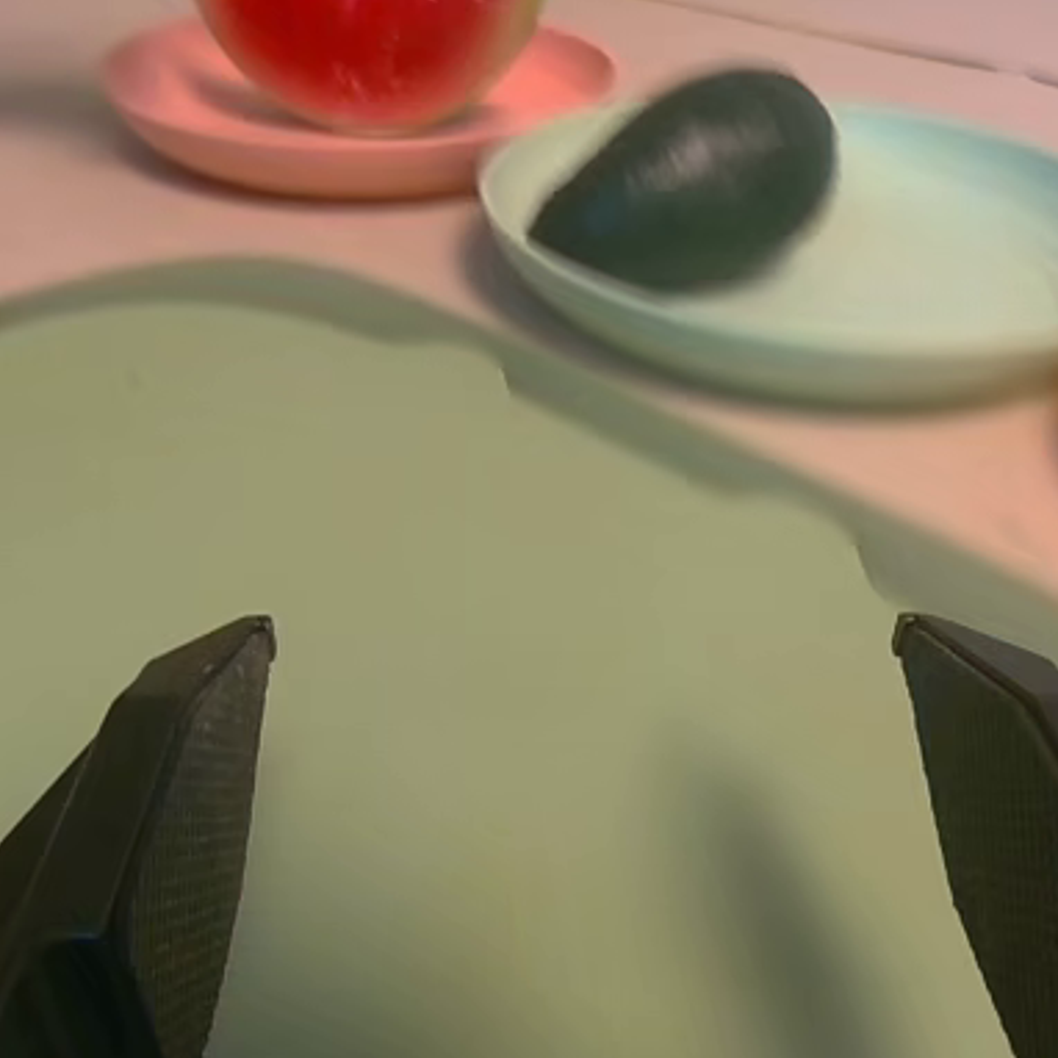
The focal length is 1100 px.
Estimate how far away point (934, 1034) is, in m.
0.134
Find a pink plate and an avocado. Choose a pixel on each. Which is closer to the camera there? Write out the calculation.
Pink plate: at (181, 92), depth ≈ 36.4 cm
Avocado: at (704, 186), depth ≈ 25.1 cm
Compare the depths: 25.1 < 36.4
Closer: avocado
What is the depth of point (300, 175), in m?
0.313
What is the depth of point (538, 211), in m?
0.264
